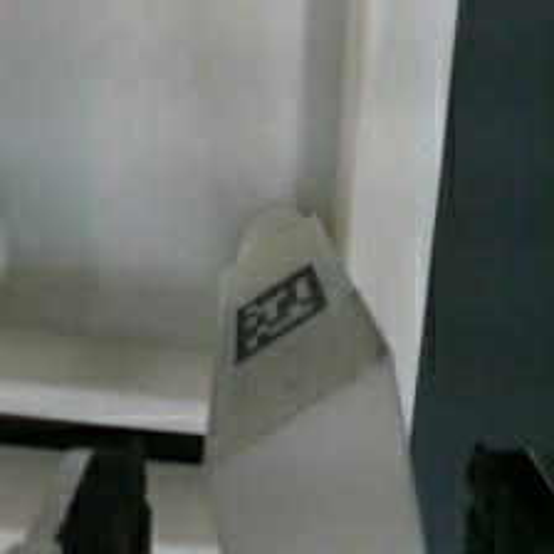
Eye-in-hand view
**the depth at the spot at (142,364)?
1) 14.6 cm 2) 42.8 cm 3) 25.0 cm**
1

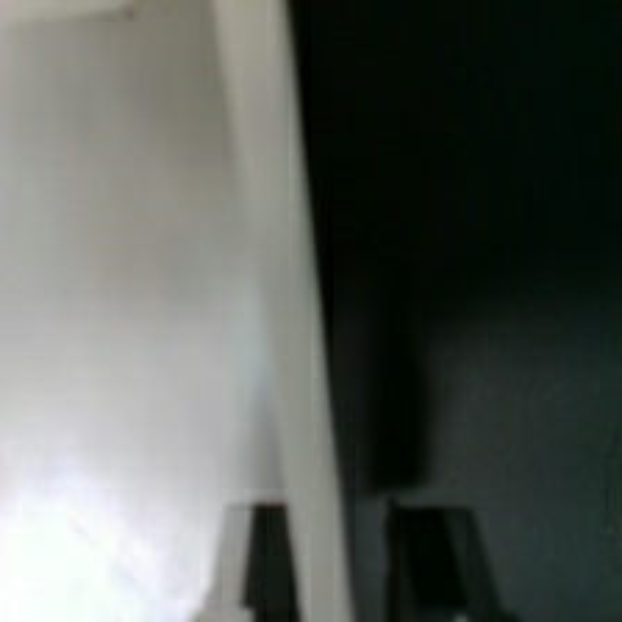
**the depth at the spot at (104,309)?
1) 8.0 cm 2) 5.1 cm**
1

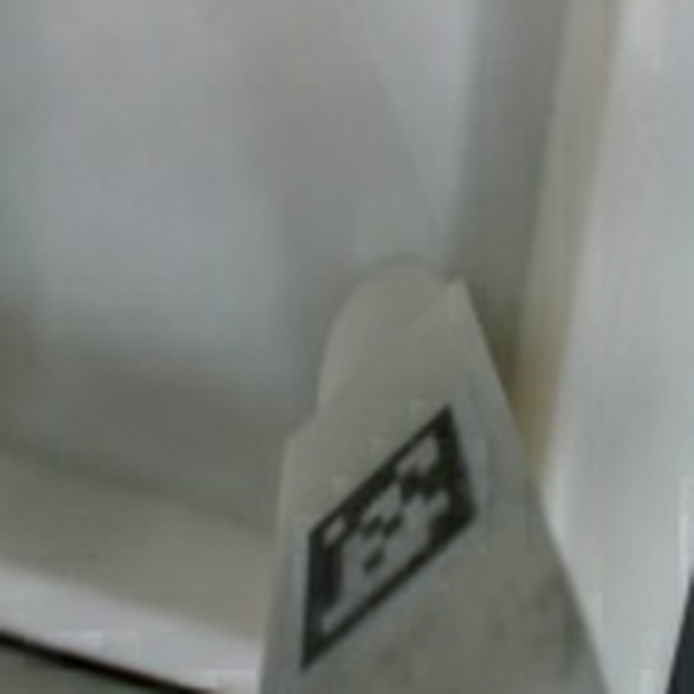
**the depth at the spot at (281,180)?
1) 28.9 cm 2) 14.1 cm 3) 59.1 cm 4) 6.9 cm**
2

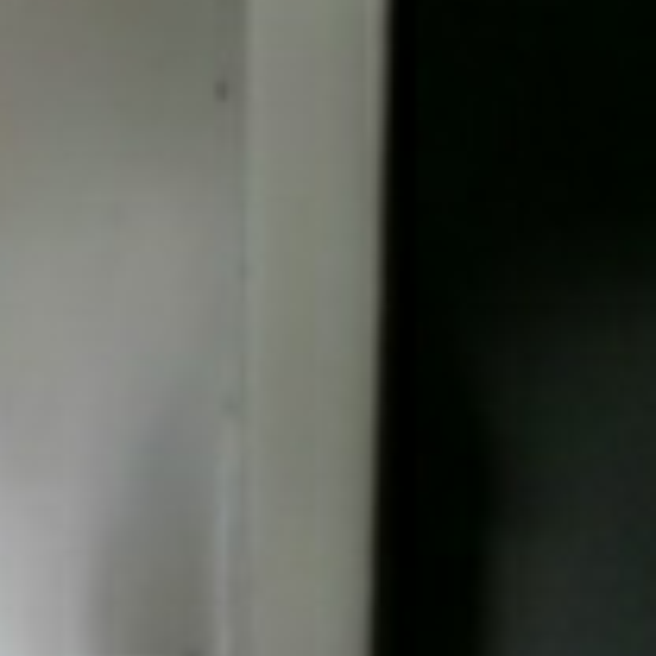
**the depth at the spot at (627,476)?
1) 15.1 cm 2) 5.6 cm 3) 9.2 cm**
3

